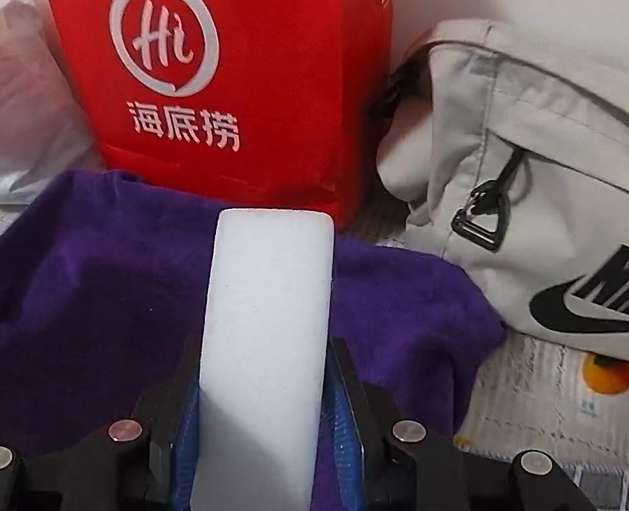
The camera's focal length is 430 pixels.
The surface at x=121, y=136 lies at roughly 309 mm from the camera.
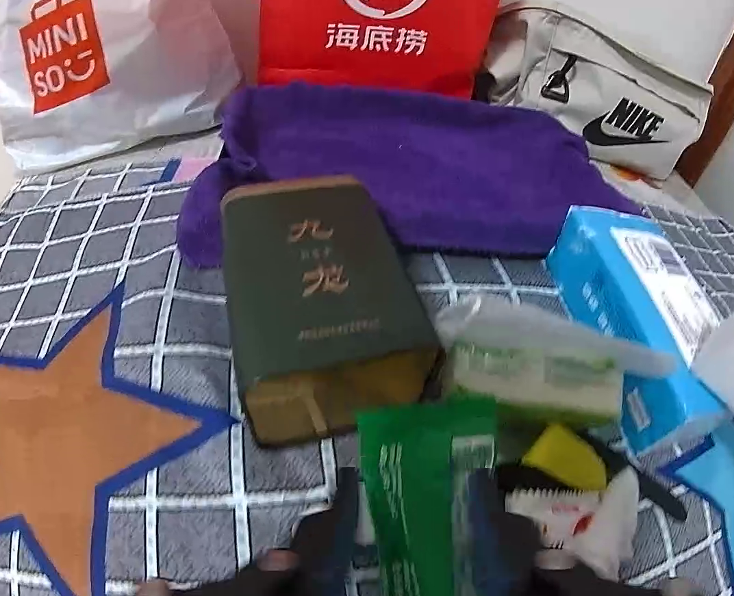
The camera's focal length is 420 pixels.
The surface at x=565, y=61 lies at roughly 389 mm from the camera.
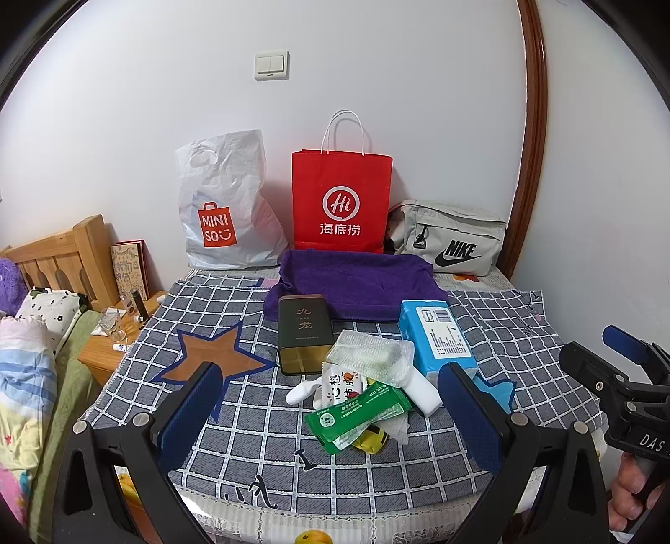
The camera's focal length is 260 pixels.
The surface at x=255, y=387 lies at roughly 344 mm from the camera.
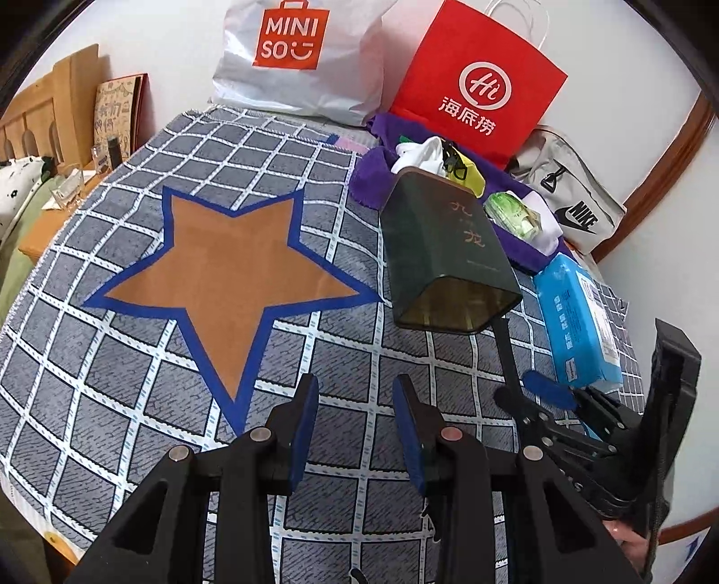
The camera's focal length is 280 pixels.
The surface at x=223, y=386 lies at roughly 134 mm from the camera.
